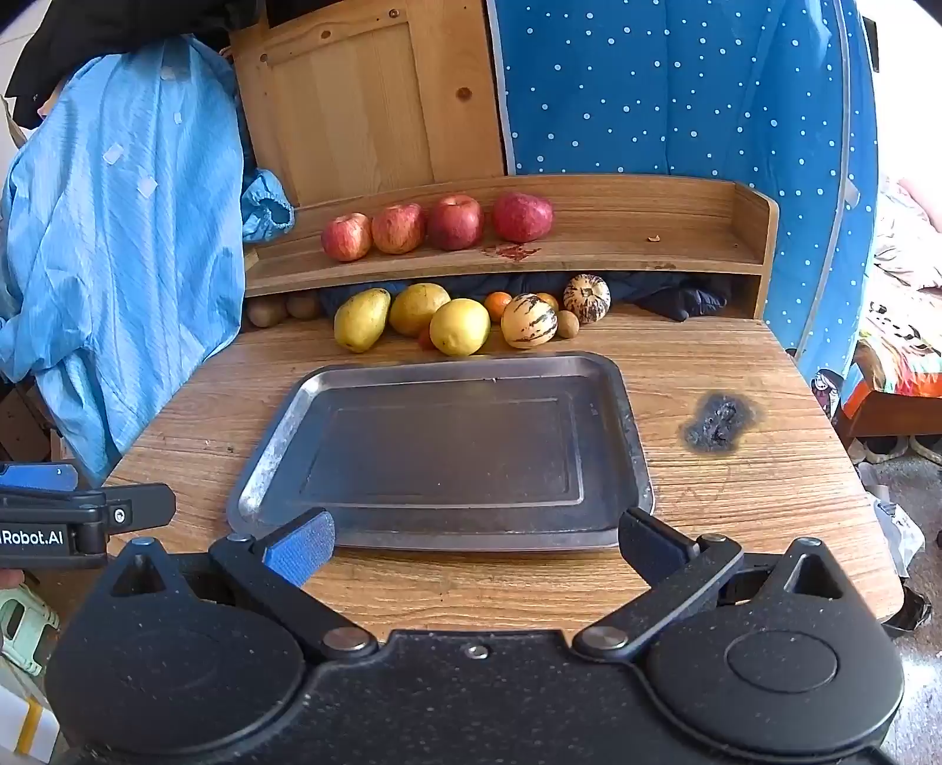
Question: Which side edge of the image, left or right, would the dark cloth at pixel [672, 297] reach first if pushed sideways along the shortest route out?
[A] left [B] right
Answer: [B]

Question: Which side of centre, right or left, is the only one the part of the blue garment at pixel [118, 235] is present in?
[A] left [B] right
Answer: [A]

